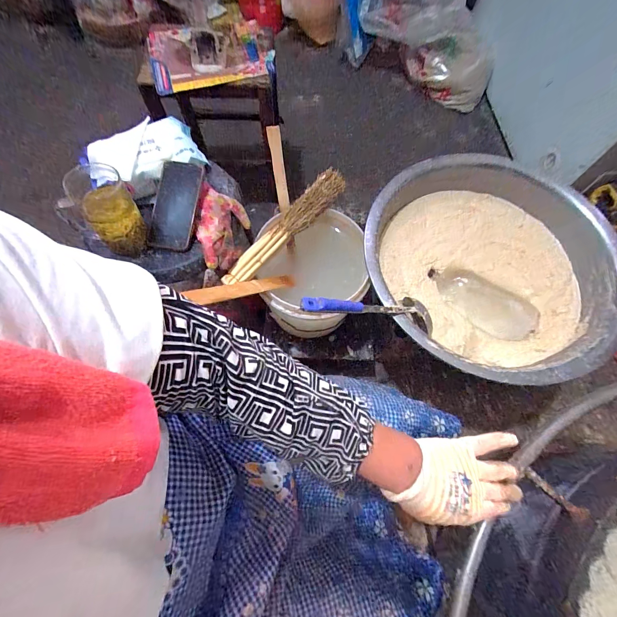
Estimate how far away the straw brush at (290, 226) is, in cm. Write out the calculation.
Edge pixels: (230, 284), (341, 173)
Real span across the line of sight: about 32.0 cm
Span in the image = sqrt((341 - 230)^2 + (284 - 173)^2) = 157 px
Focal length: about 320 px
Distance from the camera = focal length * real span / span in the image = 320 * 32.0 / 157 = 65.2 cm
